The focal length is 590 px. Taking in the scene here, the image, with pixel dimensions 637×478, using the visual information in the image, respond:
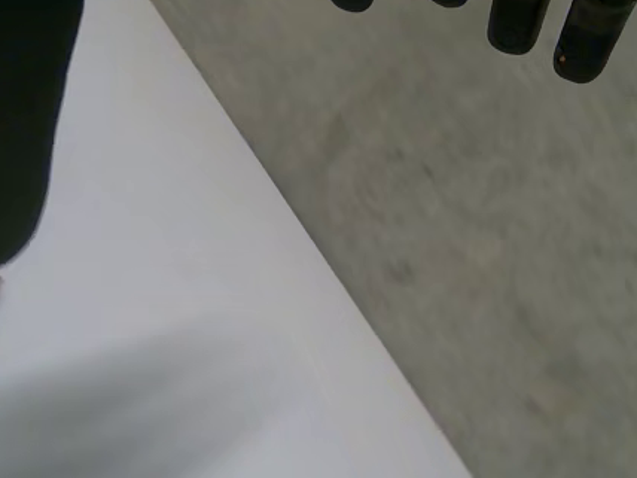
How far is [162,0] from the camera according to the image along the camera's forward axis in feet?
2.66

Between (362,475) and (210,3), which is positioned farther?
(210,3)

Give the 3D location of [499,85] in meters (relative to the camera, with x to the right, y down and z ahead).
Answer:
(0.197, -0.167, 0.625)

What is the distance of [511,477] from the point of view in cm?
65.7

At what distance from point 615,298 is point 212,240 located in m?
0.41

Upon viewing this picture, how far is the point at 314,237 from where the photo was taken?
738mm

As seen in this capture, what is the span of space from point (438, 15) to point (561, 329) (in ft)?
1.22

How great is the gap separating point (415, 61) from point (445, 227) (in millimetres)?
193

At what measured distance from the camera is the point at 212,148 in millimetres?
688

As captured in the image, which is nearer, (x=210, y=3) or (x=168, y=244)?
(x=168, y=244)

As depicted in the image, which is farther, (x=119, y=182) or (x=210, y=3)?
(x=210, y=3)

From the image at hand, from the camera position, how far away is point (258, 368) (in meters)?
0.51

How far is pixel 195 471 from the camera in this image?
15.57 inches

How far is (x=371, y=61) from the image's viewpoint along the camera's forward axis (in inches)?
27.03

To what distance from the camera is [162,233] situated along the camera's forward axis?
1.724 ft

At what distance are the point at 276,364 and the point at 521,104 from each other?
1.217ft

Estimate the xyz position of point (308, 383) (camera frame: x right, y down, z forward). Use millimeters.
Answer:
(-9, 133, 549)

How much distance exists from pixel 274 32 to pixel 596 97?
1.289 feet

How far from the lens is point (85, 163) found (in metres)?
0.51

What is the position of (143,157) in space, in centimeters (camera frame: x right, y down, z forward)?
(-17.2, -8.1, 57.9)

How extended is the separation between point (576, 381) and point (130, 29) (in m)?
0.67
